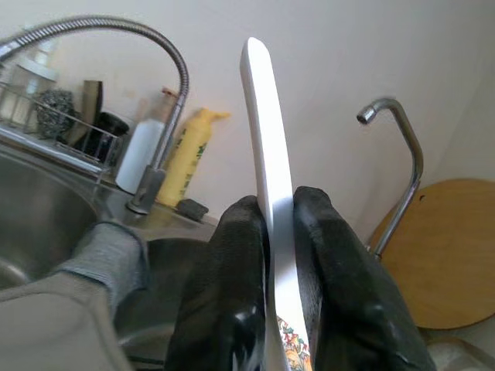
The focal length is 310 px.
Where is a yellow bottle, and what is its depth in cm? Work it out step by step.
Location: (196, 133)
Endpoints: (160, 202), (212, 111)
Apparent size = √((212 − 160)² + (202 − 111)²) = 105 px
Actual size ≈ 19.0 cm
Depth = focal length × actual size / apparent size = 310 × 19.0 / 105 = 56.1 cm
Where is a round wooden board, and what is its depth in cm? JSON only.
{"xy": [438, 256], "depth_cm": 53.9}
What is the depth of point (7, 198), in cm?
45.2
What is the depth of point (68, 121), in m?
0.494
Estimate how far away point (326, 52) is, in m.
0.616
